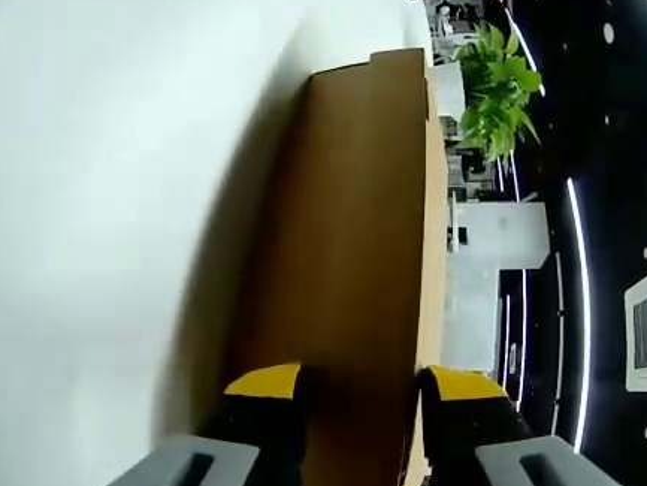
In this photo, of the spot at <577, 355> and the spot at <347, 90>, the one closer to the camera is the spot at <347, 90>.
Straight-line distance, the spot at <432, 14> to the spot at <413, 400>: 4.584 m.
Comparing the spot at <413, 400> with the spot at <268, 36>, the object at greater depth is the spot at <268, 36>.
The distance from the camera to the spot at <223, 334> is 0.155 m.
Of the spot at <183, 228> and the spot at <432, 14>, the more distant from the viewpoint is the spot at <432, 14>.
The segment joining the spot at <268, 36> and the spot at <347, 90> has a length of 0.072 m.
